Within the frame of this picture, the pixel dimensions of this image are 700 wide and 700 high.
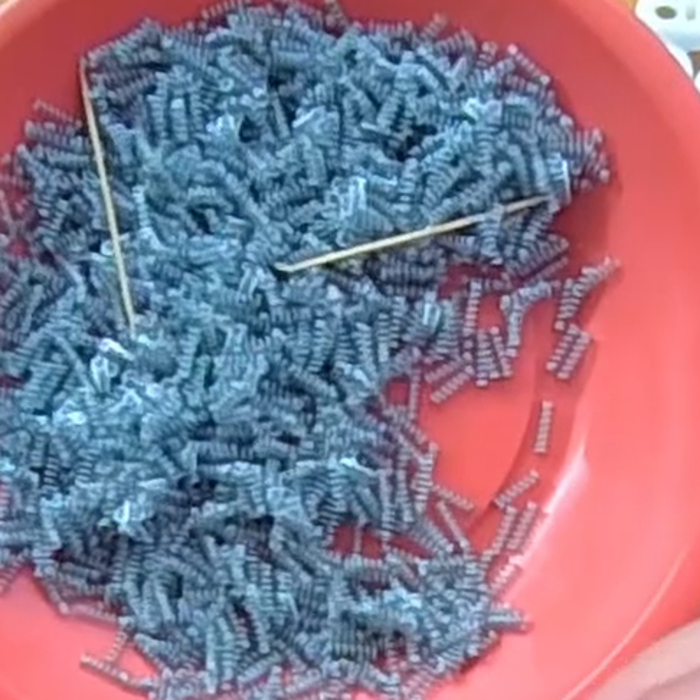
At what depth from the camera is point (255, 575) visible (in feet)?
0.81

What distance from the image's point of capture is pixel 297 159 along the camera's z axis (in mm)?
253

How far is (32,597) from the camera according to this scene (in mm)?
248

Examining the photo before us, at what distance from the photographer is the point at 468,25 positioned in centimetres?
24.8

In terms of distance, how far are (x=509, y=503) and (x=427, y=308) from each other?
0.154 feet

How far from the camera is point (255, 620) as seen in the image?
24.6 centimetres

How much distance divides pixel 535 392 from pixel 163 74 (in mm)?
110

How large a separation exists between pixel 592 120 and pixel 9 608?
165mm

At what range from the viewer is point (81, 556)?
0.25 meters

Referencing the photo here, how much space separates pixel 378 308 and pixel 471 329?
21 millimetres

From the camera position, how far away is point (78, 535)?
0.824ft

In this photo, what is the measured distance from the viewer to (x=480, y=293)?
0.25 metres

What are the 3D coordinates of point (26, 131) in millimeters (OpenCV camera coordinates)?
(-74, -49, 259)

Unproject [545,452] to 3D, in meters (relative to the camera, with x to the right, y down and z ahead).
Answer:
(0.043, 0.023, 0.249)

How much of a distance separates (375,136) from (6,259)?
3.52 inches

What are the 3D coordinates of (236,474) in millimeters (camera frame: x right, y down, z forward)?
(-25, 28, 246)

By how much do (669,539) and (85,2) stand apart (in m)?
0.17

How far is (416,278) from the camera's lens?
25.1 centimetres
